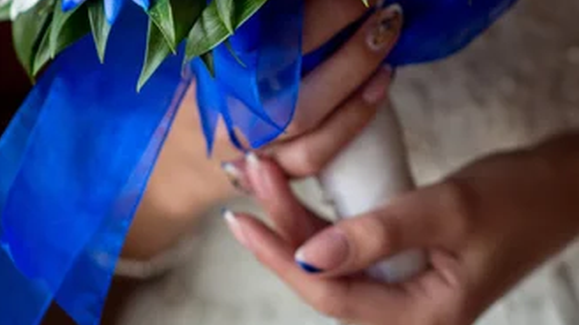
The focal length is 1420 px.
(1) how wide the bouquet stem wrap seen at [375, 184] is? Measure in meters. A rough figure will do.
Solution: 0.04 meters
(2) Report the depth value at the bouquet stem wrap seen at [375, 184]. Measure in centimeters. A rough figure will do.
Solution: 64 centimeters
